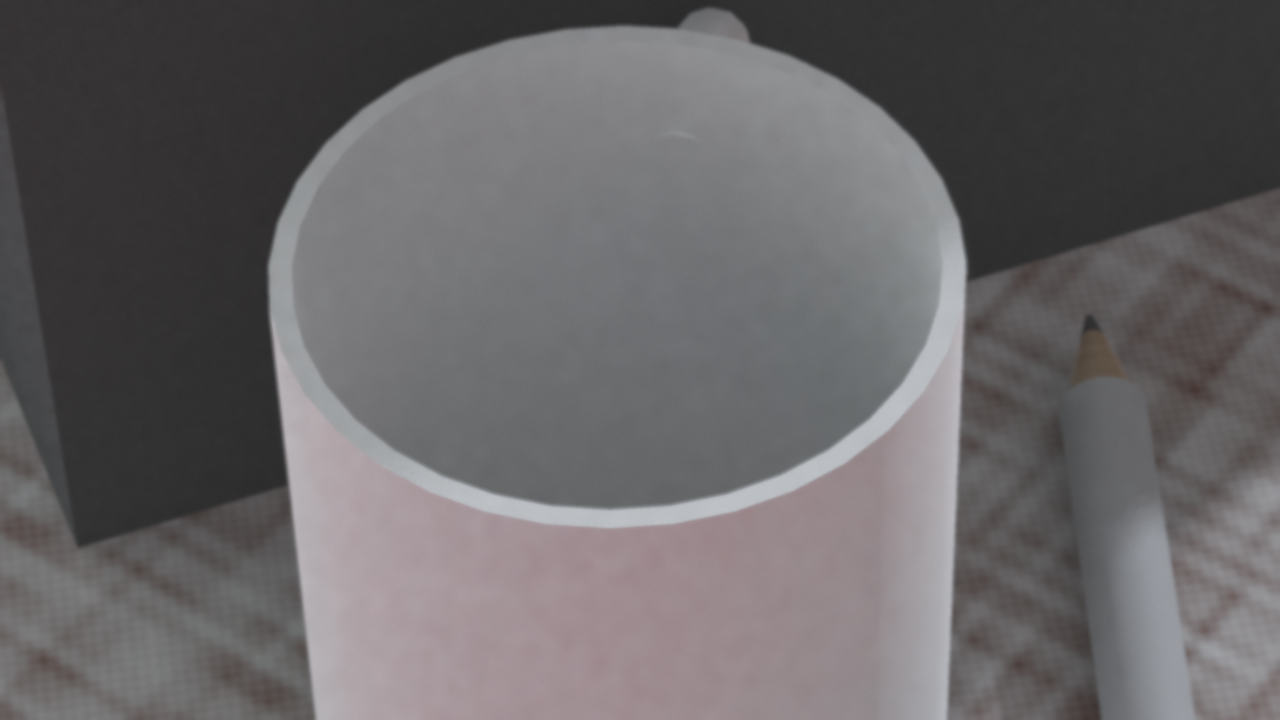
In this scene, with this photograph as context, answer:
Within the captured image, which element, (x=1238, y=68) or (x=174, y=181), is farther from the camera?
(x=1238, y=68)

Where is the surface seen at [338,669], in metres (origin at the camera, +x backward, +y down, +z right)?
(-0.646, 0.042, -0.041)

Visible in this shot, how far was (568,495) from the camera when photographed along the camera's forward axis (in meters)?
0.719

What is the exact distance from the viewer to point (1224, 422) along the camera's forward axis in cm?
74.5

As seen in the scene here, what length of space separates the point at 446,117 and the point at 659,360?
0.064m

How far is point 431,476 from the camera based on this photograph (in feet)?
1.959

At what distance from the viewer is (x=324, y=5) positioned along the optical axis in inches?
26.45

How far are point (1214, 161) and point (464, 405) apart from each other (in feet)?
0.479

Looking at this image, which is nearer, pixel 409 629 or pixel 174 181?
pixel 409 629

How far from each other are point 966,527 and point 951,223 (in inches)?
4.51

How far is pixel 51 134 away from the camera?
2.197 ft

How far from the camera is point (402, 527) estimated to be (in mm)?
605

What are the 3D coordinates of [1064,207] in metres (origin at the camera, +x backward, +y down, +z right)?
(-0.763, -0.025, 0.069)

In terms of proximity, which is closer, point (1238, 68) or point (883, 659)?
point (883, 659)

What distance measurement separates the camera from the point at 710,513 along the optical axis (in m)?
0.592

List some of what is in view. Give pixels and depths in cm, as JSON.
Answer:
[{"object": "mug", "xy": [622, 363], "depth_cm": 69.9}]

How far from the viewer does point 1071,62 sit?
29.11 inches

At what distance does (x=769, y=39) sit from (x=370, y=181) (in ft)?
0.289
